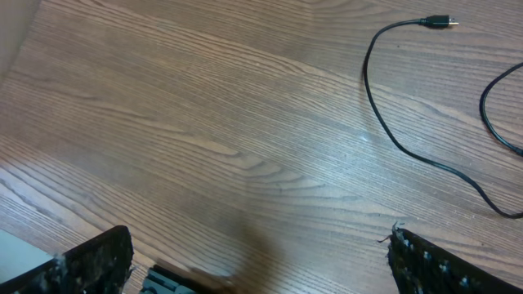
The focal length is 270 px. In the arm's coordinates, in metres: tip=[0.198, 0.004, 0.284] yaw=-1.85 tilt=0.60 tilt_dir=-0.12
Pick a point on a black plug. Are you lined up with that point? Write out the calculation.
Black plug: pixel (436, 21)
Spot straight below the gripper: (283, 198)
Offset right in the picture ≈ 0.222 m
Offset up in the picture ≈ 0.256 m
Picture right, in the arm's axes = (cos(yaw), sin(yaw)) = (cos(-1.85), sin(-1.85)) = (-0.276, -0.961)
Picture up, in the arm's axes = (-sin(yaw), cos(yaw)) = (0.961, -0.276)
Move = offset right × picture right + offset up × picture up = 0.222 × (-0.276, -0.961) + 0.256 × (0.961, -0.276) = (0.185, -0.284) m
Target = tip + move = (0.198, 0.004) + (0.185, -0.284) = (0.383, -0.280) m
Distance to move = √(0.185² + (-0.284)²) = 0.339 m
Lined up (within 0.02 m)? 0.339 ≥ 0.02, so no
